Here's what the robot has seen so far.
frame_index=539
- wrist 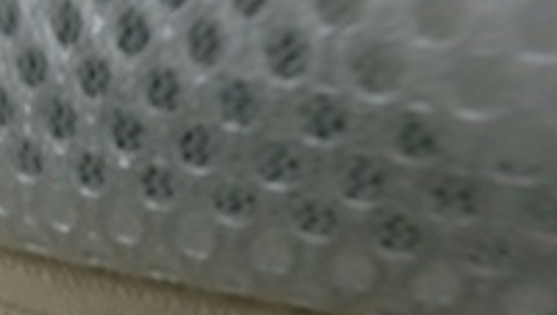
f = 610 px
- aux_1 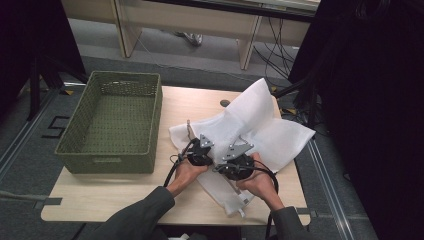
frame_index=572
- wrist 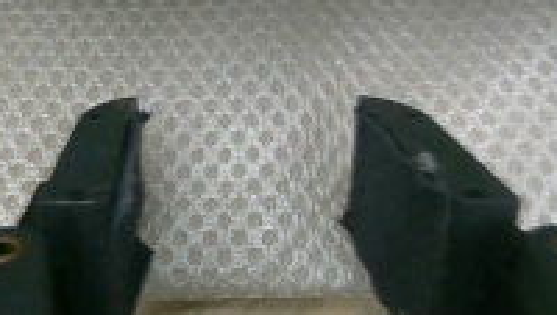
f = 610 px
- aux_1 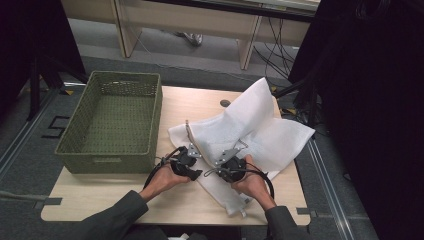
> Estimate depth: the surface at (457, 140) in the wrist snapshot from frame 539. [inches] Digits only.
2.4
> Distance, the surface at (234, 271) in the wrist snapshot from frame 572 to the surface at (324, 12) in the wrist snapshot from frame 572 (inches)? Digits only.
2.2
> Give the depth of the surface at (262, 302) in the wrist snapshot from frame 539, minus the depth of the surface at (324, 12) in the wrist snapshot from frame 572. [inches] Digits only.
-2.0
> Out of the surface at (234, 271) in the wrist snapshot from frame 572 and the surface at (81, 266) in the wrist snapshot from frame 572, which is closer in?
surface at (81, 266) in the wrist snapshot from frame 572
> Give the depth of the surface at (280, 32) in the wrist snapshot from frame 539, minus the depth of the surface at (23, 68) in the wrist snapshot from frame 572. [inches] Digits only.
-1.8
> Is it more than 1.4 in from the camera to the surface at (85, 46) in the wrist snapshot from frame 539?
yes
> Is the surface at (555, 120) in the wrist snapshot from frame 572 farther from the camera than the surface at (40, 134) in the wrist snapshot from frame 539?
yes
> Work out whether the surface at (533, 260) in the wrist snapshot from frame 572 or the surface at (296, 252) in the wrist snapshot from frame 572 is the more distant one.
surface at (296, 252) in the wrist snapshot from frame 572
